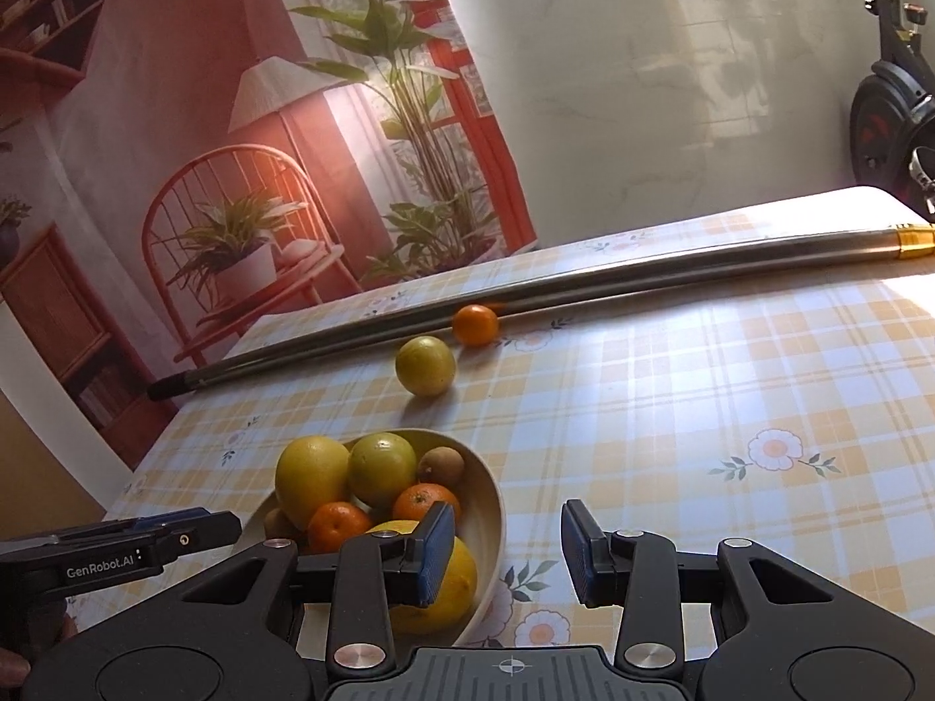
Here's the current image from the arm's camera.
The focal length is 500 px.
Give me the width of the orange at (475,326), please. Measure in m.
0.038m
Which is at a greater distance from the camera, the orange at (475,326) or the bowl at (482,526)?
the orange
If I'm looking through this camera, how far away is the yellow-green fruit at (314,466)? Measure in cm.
28.4cm
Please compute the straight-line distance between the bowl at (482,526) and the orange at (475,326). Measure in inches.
7.7in
